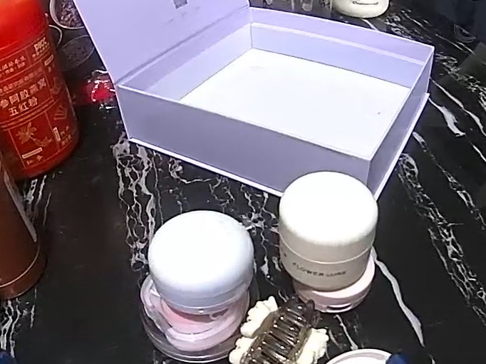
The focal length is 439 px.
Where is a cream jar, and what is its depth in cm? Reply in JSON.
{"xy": [328, 225], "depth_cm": 21.2}
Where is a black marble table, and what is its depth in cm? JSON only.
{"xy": [463, 218], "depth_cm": 29.0}
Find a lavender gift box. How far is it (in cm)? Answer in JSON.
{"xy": [272, 96], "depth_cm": 42.5}
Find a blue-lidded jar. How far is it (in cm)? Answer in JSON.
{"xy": [200, 260], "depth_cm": 19.5}
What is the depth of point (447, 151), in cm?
34.5
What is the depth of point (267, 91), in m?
0.433
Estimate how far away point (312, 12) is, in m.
0.490
